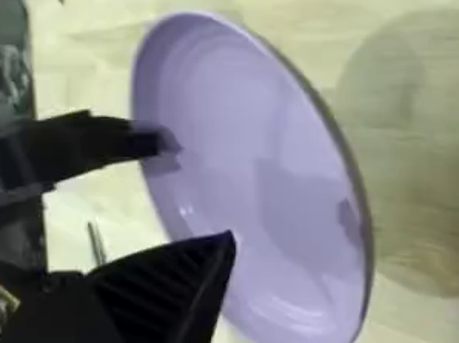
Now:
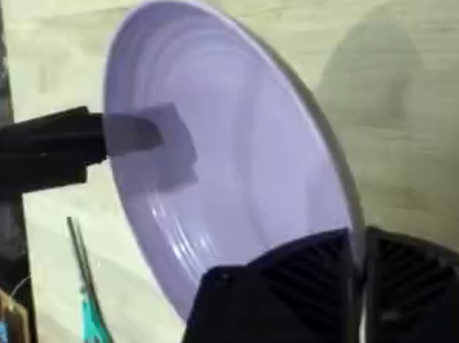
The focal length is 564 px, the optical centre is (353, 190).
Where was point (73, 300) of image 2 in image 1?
hidden
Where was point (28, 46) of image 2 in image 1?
[54, 61]
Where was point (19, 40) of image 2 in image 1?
[45, 55]
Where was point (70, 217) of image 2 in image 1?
[90, 222]
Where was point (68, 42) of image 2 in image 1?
[94, 55]
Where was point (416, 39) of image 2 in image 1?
[424, 47]
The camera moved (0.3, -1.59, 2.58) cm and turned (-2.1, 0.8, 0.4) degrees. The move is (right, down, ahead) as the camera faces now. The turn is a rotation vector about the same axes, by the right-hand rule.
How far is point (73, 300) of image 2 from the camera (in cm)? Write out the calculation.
Match in image 1: hidden, so can't triangulate
Depth by eye ≈ 75.4 cm
